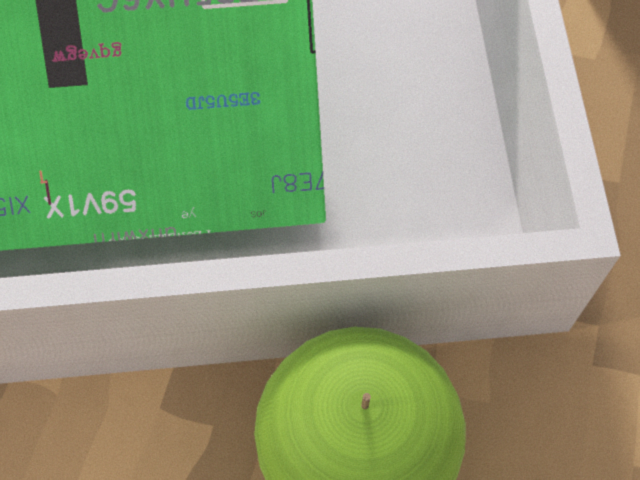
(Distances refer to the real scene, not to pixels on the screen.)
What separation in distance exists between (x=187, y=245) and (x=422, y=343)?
0.10 m

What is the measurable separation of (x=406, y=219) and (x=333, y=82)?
0.07 m

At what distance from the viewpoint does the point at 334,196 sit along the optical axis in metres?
0.44

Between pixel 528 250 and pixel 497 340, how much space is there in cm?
7.5

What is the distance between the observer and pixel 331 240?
43.1 centimetres

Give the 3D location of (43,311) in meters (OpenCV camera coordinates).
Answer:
(-0.092, 0.024, 0.344)

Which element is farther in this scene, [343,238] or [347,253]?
[343,238]

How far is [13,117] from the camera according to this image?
363 mm

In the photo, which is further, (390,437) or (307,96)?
(307,96)

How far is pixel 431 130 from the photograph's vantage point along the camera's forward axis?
17.86 inches

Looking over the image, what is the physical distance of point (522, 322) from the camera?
1.323ft

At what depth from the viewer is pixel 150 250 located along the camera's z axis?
0.43 meters

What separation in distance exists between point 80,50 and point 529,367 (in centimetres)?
21.0

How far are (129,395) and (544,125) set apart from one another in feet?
0.62

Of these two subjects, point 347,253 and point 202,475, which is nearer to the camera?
point 347,253

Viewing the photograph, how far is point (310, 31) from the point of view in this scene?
0.36m

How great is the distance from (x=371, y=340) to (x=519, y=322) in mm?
78

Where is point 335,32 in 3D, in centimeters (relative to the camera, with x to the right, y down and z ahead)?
(0.7, -9.5, 47.5)

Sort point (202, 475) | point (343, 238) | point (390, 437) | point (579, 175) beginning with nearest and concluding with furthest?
1. point (390, 437)
2. point (579, 175)
3. point (202, 475)
4. point (343, 238)

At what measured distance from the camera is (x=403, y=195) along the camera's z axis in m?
0.44

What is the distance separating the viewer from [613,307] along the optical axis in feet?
1.39

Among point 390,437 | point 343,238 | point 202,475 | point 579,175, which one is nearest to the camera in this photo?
point 390,437

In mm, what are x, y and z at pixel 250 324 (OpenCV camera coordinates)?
(-25, 31, 375)
